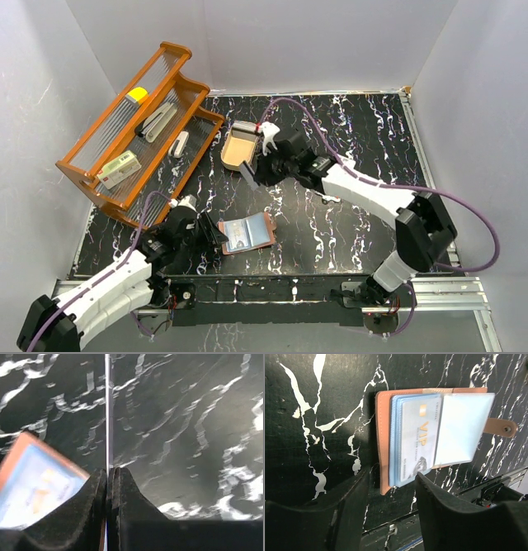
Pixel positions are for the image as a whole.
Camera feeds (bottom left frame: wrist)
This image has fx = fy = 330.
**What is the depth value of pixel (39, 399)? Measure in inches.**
roughly 12.6 in

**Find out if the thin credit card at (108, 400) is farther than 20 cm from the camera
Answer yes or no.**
yes

